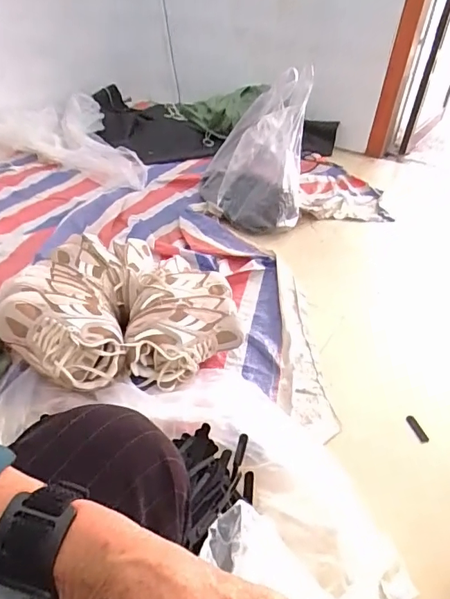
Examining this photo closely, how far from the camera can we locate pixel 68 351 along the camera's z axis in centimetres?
86.3

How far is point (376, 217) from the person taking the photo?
1.740 m

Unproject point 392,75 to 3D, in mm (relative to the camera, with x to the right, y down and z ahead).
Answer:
(768, -1028, 2145)

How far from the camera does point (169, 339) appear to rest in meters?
0.899

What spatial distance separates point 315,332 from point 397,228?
0.748 m

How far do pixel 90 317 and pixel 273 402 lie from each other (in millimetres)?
398

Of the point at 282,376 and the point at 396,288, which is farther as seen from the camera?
the point at 396,288

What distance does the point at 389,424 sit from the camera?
96.1cm

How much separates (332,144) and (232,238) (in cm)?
108.7

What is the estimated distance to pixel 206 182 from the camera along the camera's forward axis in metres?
1.721

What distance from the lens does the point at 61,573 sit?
228 mm

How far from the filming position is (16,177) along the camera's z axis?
76.00 inches

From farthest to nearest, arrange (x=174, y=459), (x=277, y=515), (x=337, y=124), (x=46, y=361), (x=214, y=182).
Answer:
(x=337, y=124) → (x=214, y=182) → (x=46, y=361) → (x=277, y=515) → (x=174, y=459)

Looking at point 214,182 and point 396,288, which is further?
point 214,182

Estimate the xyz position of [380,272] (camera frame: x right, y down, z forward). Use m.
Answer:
(0.487, -0.086, 1.468)

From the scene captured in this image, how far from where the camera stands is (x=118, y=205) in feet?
5.530

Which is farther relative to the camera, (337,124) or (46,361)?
(337,124)

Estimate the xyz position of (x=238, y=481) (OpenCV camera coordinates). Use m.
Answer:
(0.023, 0.304, 0.783)

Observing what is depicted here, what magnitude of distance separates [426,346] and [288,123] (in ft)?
2.660

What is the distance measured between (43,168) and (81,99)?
605mm

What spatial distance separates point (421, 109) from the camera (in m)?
2.302

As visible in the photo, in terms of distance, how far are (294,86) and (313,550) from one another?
1.248 meters

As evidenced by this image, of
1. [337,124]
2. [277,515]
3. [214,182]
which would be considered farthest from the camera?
[337,124]
